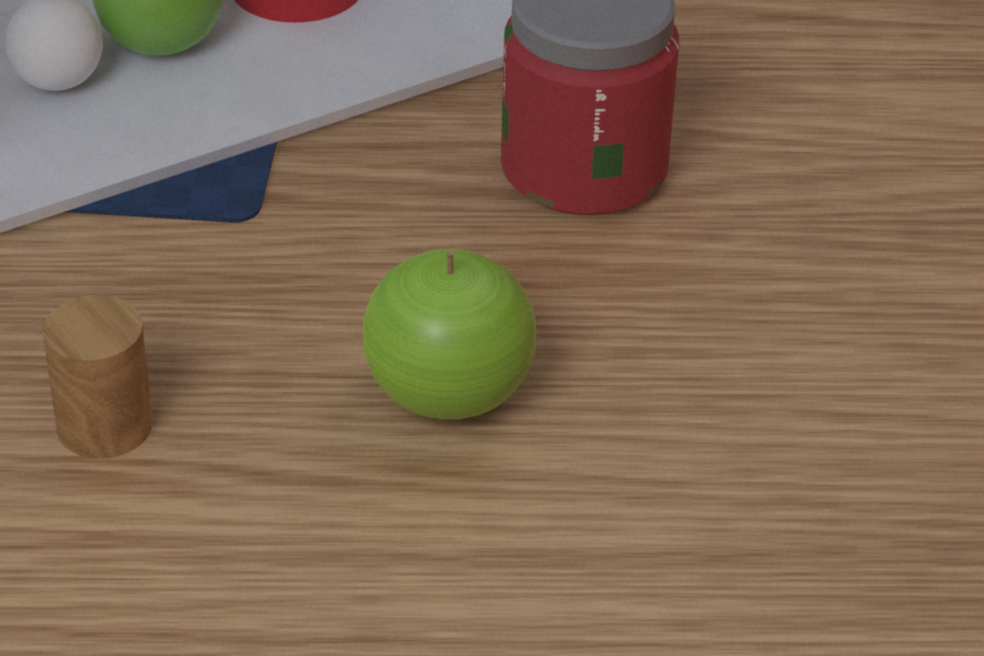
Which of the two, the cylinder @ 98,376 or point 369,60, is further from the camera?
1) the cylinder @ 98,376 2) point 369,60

2

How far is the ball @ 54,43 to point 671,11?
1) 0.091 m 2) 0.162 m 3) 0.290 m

3

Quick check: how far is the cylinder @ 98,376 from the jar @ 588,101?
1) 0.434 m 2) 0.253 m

2

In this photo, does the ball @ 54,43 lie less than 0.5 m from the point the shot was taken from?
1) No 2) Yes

1

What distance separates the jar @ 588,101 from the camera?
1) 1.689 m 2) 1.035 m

2

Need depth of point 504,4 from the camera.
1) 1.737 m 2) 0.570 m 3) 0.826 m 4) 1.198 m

4

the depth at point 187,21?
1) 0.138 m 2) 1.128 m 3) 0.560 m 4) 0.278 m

2

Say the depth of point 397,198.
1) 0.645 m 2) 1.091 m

2

